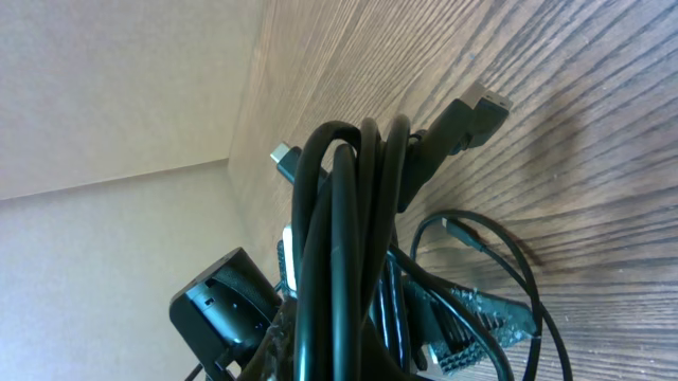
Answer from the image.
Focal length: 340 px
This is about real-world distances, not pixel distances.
Euclidean pixel column 444, row 22–pixel column 473, row 216 = 5 in.
Euclidean distance pixel column 582, row 236 to pixel column 254, row 142 = 23 in.
far object pixel column 618, row 170 vs pixel column 254, row 142 = Pixel column 254, row 142.
lens-to-pixel column 582, row 236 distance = 7 in.
3D dist pixel column 609, row 271 to pixel column 618, row 170 = 2 in.
